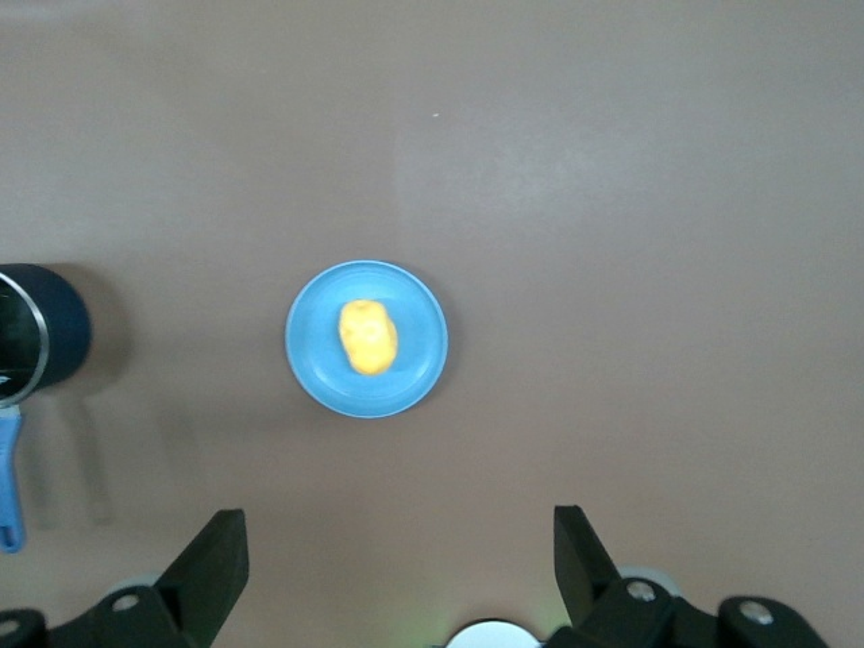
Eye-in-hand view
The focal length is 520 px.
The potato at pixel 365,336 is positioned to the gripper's left.
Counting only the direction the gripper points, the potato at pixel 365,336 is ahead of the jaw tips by 432 millimetres.
